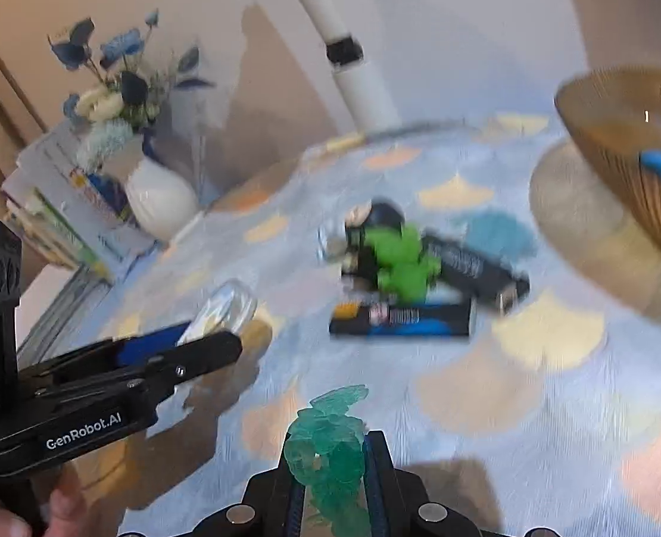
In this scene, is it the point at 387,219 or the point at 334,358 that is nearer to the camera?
the point at 334,358

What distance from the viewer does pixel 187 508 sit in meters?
0.154

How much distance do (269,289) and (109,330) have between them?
0.822 ft

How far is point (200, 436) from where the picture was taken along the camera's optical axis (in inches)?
7.60

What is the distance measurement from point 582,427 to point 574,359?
32 millimetres

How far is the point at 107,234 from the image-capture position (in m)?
0.543

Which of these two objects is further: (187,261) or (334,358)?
(187,261)

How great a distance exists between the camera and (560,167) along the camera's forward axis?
24.2 cm

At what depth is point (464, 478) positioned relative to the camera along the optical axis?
0.381 feet

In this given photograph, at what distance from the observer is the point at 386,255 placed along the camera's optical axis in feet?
0.647

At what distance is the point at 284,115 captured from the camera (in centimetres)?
48.7

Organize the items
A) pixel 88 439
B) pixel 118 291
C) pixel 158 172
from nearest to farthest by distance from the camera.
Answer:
1. pixel 88 439
2. pixel 158 172
3. pixel 118 291

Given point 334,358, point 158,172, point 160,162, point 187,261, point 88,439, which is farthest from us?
point 160,162

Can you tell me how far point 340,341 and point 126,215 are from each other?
51.5 centimetres

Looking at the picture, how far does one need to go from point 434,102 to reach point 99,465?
49.7 centimetres

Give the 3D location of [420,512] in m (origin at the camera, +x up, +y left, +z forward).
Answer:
(-0.053, -0.020, 0.066)

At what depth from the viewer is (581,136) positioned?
140mm

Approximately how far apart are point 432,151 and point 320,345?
0.209m

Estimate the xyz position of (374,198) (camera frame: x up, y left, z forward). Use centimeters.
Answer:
(5.8, -3.6, 29.5)

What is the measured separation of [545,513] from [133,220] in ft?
2.140

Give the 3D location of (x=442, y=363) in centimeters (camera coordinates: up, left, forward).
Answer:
(-4.3, -5.3, 16.3)

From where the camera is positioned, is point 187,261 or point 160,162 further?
point 160,162

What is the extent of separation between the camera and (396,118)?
1.184ft
